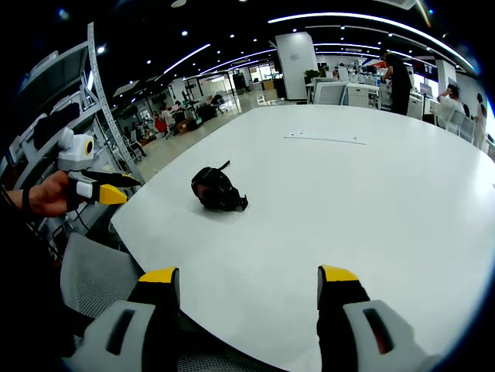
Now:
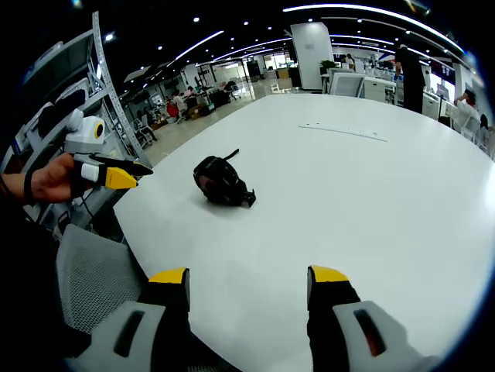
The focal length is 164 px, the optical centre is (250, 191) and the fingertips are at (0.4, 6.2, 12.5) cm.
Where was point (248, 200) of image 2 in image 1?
[241, 205]
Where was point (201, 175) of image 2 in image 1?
[199, 184]
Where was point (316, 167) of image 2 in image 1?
[304, 172]
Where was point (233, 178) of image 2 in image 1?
[227, 186]
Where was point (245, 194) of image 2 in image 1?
[238, 199]
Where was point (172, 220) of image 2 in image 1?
[170, 227]
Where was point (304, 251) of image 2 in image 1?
[300, 253]
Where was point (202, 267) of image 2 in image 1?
[203, 267]
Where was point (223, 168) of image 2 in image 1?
[218, 177]
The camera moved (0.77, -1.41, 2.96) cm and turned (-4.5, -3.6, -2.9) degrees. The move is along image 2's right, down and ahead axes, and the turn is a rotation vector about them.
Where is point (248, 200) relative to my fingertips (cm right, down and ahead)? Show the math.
Match in image 1: (241, 205)
Lens distortion: small
Without the rotation = (241, 205) rotated by (4.5, 3.6, 2.9) degrees = (251, 192)
Parallax in y = 192 − 200 = -8 px, too small to triangulate
Depth by eye ≈ 28.5 cm
Right of the camera = (x − centre x) × depth / focal length = (248 − 250) × 28.5 / 164 = -0.3 cm
Down from the camera = (y − centre y) × depth / focal length = (200 − 191) × 28.5 / 164 = 1.6 cm
Offset = (right, down, depth) − fingertips = (-0.3, 1.6, 28.5) − (0.4, 6.2, 12.5) = (-0.7, -4.6, 16.0) cm
Between the fingers? no
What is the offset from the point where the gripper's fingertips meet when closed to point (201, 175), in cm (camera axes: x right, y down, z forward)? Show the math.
Match in image 1: (199, 184)
Lens distortion: too large to triangulate
Depth by eye ≈ 27.3 cm
Right of the camera ≈ -8.4 cm
Down from the camera ≈ -2.8 cm
Offset = (right, down, depth) − fingertips = (-8.4, -2.8, 27.3) − (0.4, 6.2, 12.5) = (-8.8, -9.0, 14.8) cm
Between the fingers? no
